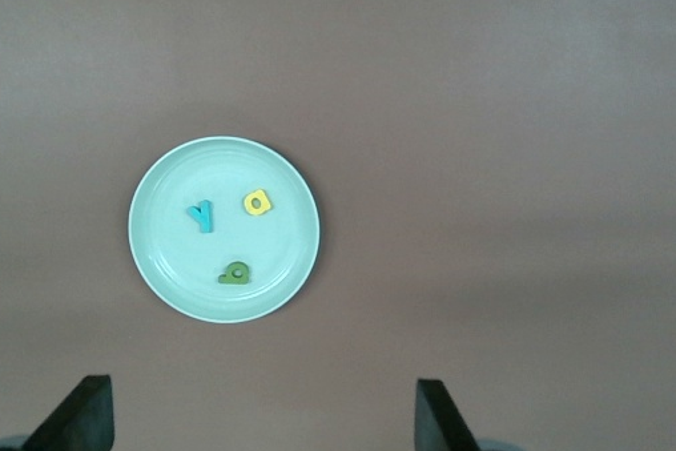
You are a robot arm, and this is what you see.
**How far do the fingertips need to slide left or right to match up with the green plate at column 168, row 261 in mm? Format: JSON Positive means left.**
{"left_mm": 131}

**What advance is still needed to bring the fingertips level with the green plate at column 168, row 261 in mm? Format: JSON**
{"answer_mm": 393}

